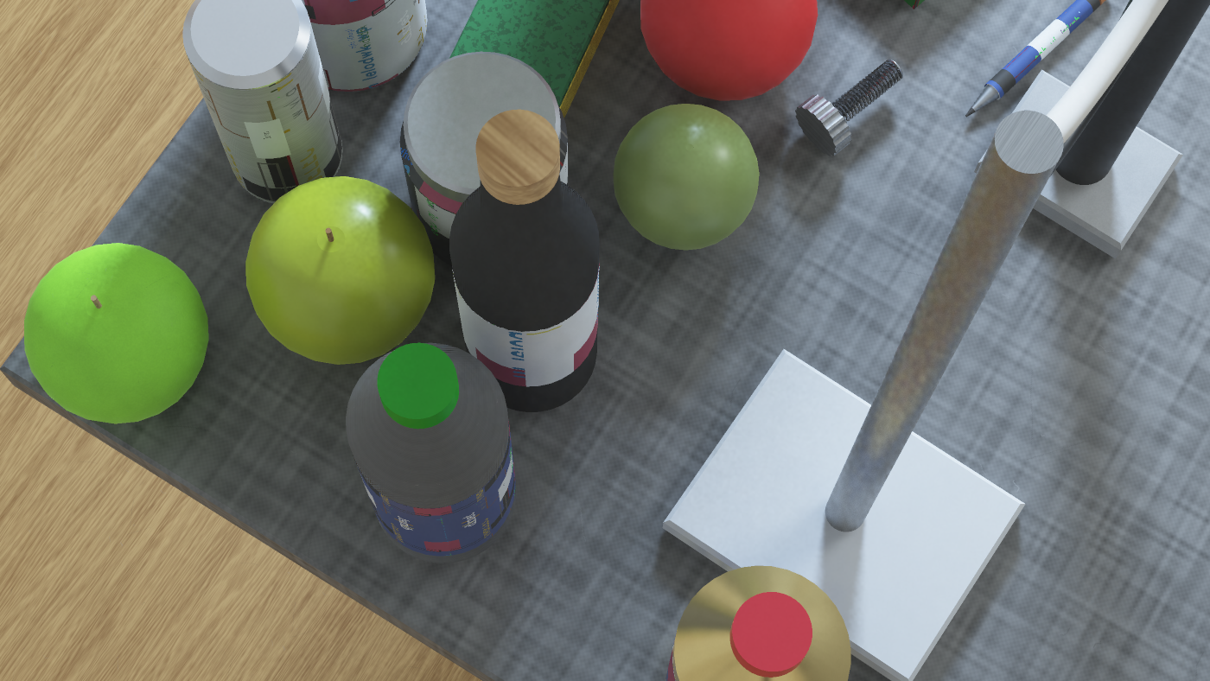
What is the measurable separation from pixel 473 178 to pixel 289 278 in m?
0.091

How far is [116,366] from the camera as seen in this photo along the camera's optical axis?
0.898 m

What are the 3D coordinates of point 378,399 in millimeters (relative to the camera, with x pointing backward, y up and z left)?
(-812, -23, 87)

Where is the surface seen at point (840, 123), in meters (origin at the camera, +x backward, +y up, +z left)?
(-0.981, 0.101, -0.110)

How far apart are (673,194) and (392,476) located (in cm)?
19.7

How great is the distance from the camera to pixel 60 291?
35.59 inches

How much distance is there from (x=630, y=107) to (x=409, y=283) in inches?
6.32

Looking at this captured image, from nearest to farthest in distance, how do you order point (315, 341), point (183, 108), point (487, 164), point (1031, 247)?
point (487, 164), point (315, 341), point (1031, 247), point (183, 108)

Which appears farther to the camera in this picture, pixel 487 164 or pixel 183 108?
pixel 183 108

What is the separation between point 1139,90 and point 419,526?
0.353m

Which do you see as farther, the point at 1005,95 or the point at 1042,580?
the point at 1005,95

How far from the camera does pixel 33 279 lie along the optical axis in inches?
70.85

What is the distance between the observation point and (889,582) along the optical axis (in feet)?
3.030

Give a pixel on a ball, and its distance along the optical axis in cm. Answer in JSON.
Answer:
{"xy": [685, 176], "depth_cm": 93.0}

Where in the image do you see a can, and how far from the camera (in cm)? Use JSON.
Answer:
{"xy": [264, 92], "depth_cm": 87.5}

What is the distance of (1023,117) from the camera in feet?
1.814

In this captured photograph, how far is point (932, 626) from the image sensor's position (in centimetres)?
91.8

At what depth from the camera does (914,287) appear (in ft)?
3.226

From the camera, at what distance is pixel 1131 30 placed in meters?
0.683
